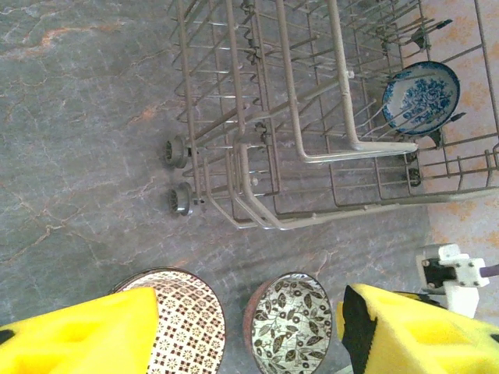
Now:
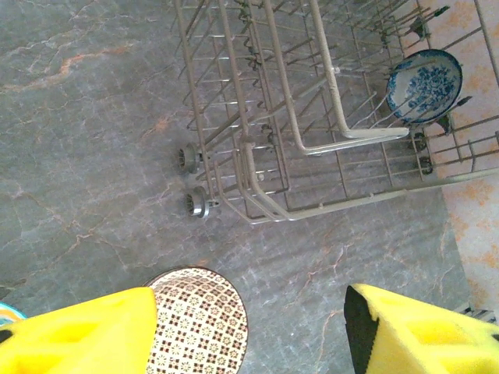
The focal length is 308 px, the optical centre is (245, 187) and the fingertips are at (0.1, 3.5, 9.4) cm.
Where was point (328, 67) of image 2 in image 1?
[342, 71]
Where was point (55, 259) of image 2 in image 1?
[20, 250]
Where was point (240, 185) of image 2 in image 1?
[230, 186]
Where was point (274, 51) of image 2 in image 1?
[281, 47]
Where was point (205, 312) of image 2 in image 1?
[181, 316]
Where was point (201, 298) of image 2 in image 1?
[178, 302]
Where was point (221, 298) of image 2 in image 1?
[199, 303]
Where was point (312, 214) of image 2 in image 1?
[304, 225]
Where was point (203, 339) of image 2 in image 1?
[176, 344]
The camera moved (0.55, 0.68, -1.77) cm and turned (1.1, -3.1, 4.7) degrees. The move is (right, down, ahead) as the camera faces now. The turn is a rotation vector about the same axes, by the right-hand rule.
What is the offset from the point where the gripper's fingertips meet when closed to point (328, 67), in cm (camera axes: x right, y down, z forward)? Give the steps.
Same point in image 1: (342, 71)
Lens distortion: small
Corrected for the turn = (342, 71) rotated by (-1.1, 3.1, -4.7) degrees = (350, 67)
Shift in x = 350 - 328 = 22 px
Pixels from centre = 350 - 245 = 105 px
Depth = (focal length * move right - pixels from centre * move ahead) / shift = (308 * 0.55 - 105 * (-1.77)) / 22 = (169.4 - (-185.85)) / 22 = 355.25 / 22 = 16.1 cm
Right of the camera = (x - centre x) * depth / focal length = (328 - 245) * 16.1 / 308 = 4.3 cm
Down from the camera = (y - centre y) * depth / focal length = (67 - 187) * 16.1 / 308 = -6.3 cm
Offset = (right, down, depth) - fingertips = (4.3, -6.3, 16.1) - (0.1, 3.5, 9.4) = (4.2, -9.8, 6.7) cm
Between the fingers? no
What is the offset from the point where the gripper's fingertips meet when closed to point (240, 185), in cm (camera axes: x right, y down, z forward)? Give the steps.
Same point in image 1: (230, 186)
Lens distortion: small
Corrected for the turn = (230, 186) rotated by (-1.1, 3.1, -4.7) degrees = (247, 192)
Shift in x = 247 - 240 = 7 px, too small to triangulate
Depth: about 24.3 cm
Right of the camera = (x - centre x) * depth / focal length = (240 - 245) * 24.3 / 308 = -0.4 cm
Down from the camera = (y - centre y) * depth / focal length = (185 - 187) * 24.3 / 308 = -0.2 cm
Offset = (right, down, depth) - fingertips = (-0.4, -0.2, 24.3) - (0.1, 3.5, 9.4) = (-0.5, -3.7, 14.9) cm
Between the fingers? no
